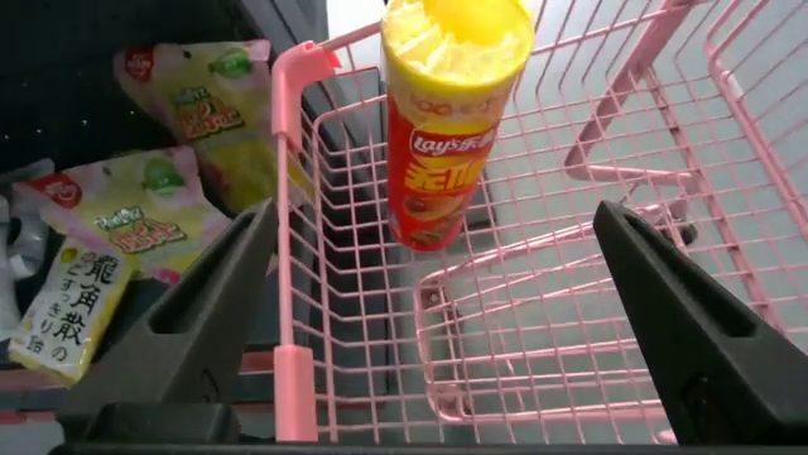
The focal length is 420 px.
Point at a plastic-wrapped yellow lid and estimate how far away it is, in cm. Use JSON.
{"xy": [458, 42], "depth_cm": 18.0}
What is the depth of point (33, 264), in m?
0.553
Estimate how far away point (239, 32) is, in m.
0.406
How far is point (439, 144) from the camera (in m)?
0.217
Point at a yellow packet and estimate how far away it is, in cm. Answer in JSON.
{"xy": [71, 310], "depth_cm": 50.0}
